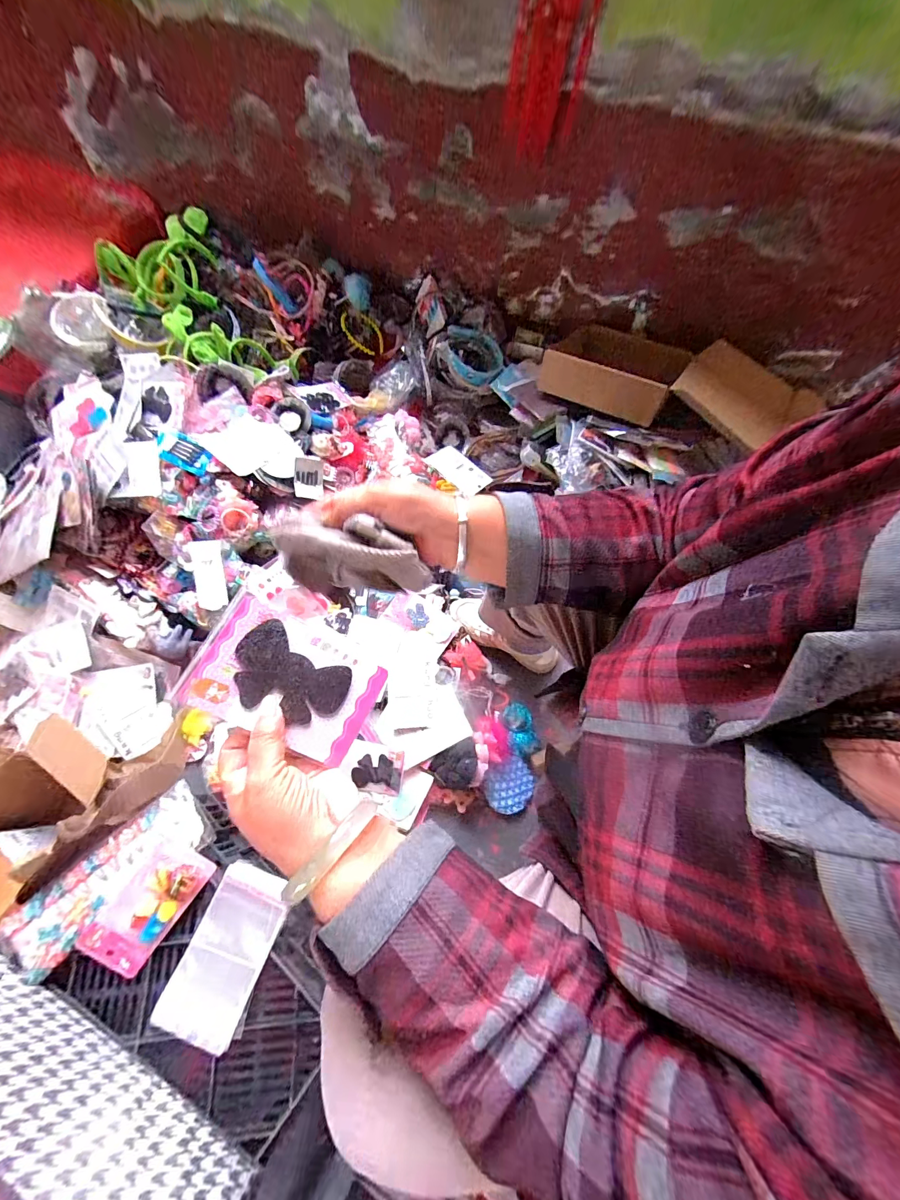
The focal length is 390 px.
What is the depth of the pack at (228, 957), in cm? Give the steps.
Opposite edges: (272, 874), (186, 1044)
Actual size ≈ 23.2 cm
Size in pixels = √((272 - 186)² + (1044 - 874)²) = 191 px
Distance from the camera = focal length · actual size / size in pixels = 390 · 23.2 / 191 = 47.4 cm
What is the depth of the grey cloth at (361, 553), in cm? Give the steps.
Opposite edges: (268, 529), (433, 580)
Actual size ≈ 14.4 cm
Size in pixels = √((433 - 268)² + (580 - 529)²) = 173 px
Distance from the camera = focal length · actual size / size in pixels = 390 · 14.4 / 173 = 32.5 cm
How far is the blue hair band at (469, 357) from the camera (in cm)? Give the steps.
Opposite edges: (435, 357), (503, 358)
Actual size ≈ 16.2 cm
Size in pixels = √((503 - 435)² + (358 - 357)²) = 68 px
Distance from the camera = focal length · actual size / size in pixels = 390 · 16.2 / 68 = 92.9 cm
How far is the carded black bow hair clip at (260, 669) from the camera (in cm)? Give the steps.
Opposite edges: (211, 634), (364, 722)
Actual size ≈ 13.5 cm
Size in pixels = √((364 - 211)² + (722 - 634)²) = 177 px
Distance from the camera = focal length · actual size / size in pixels = 390 · 13.5 / 177 = 29.7 cm
